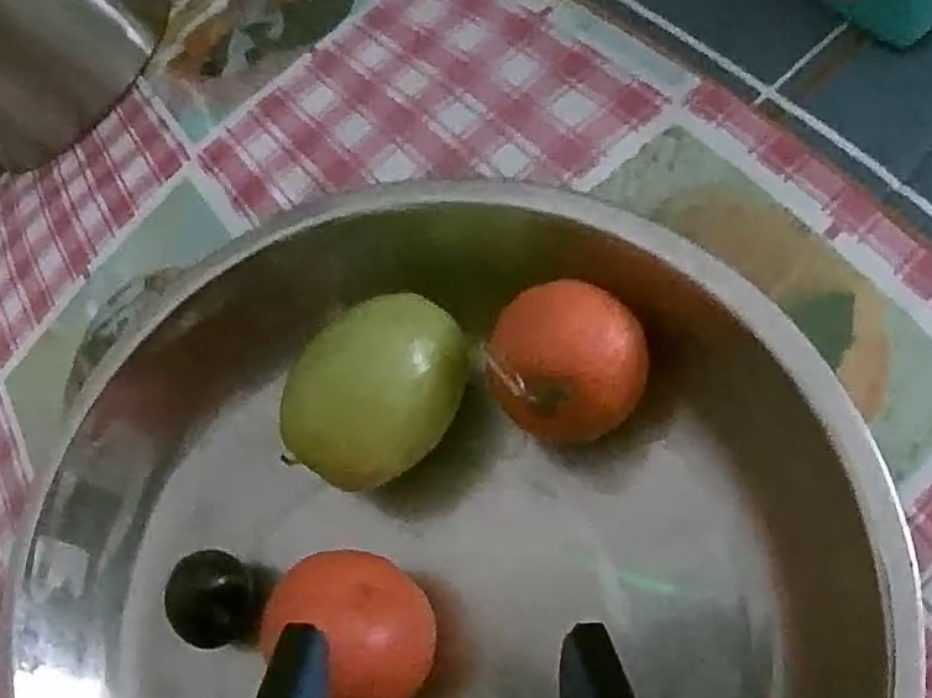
Q: So that the arms' paths don't cross, which object should the left-hand arm in the image handle, the dark fruit at (210, 586) or the green fruit at (376, 391)?
A) the green fruit
B) the dark fruit
A: B
Q: Suppose the image were accidentally flipped horizontally. Would the dark fruit at (210, 586) then show up to the right or left of the green fruit at (376, 391)?
A) right
B) left
A: A
